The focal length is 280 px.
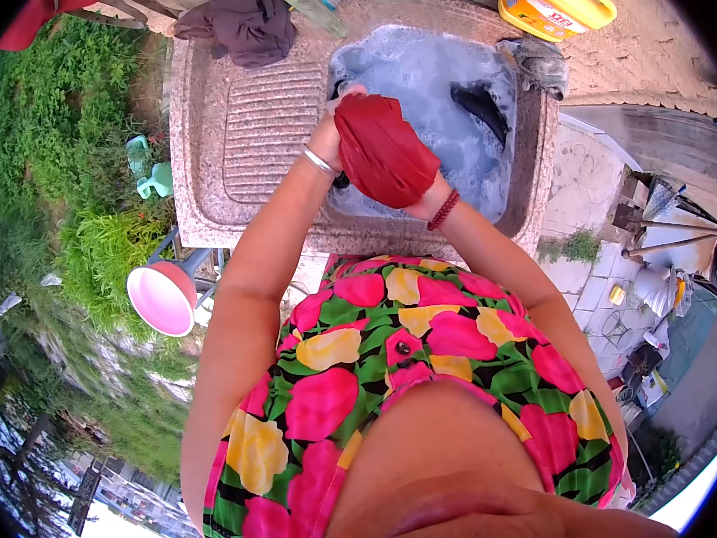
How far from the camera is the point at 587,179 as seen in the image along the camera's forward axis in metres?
1.11

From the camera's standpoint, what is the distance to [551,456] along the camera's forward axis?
115mm

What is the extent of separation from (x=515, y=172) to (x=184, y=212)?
72.2cm

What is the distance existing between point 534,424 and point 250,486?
7.39 inches

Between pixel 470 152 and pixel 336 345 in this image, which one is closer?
pixel 336 345

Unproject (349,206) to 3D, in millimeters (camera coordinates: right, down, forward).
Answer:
(-18, -136, 583)

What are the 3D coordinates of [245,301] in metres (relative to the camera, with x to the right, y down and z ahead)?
(-0.123, 0.036, 0.280)

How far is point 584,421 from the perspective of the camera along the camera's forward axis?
0.12 m

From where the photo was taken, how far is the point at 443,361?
0.19 metres

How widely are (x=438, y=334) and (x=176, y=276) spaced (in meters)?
1.06

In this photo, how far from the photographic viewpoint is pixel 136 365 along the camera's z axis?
1.92m

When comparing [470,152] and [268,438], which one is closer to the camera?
[268,438]

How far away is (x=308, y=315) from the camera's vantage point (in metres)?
0.24

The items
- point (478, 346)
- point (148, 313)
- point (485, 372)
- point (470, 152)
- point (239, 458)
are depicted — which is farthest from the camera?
point (148, 313)

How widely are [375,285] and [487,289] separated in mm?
110

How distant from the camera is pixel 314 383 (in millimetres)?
178

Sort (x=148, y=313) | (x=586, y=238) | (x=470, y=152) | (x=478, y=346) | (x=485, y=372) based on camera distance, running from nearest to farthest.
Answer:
(x=485, y=372)
(x=478, y=346)
(x=470, y=152)
(x=148, y=313)
(x=586, y=238)

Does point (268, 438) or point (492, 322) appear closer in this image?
point (268, 438)

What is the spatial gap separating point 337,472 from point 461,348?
131 mm

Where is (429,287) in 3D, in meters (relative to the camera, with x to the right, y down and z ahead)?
(0.067, 0.017, 0.251)

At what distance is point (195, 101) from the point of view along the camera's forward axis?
1.289 feet

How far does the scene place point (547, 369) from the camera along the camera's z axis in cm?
16.6

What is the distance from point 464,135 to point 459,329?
47.6 cm
